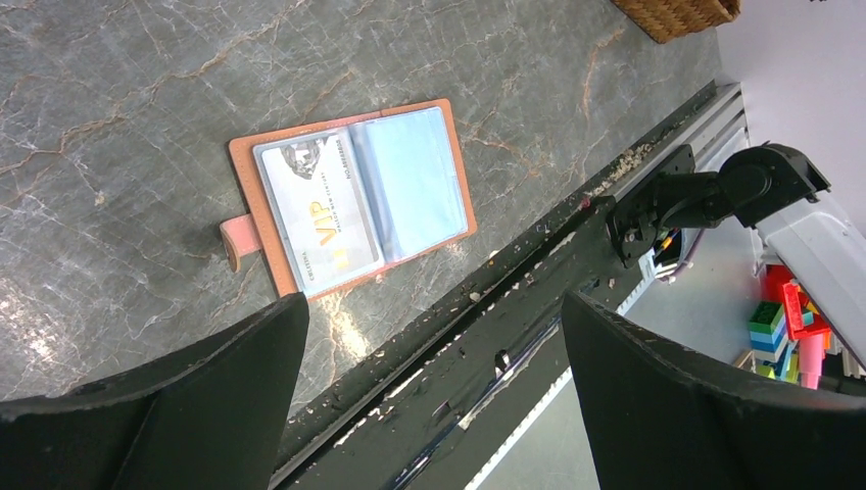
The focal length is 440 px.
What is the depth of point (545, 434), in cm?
41.9
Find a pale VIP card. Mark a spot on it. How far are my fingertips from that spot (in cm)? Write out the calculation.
Where the fingertips would meet: pixel (434, 301), depth: about 14.9 cm
Pale VIP card: pixel (310, 165), depth: about 26.7 cm
Forward = object depth - fingertip depth = 26.7 - 14.9 = 11.8 cm
Right of the fingertips: about -7.6 cm
Down from the fingertips: about -6.7 cm
Total distance = sqrt(forward^2 + right^2 + down^2) = sqrt(11.8^2 + (-7.6)^2 + (-6.7)^2) = 15.6 cm
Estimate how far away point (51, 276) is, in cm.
20.2
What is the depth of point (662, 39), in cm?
49.9
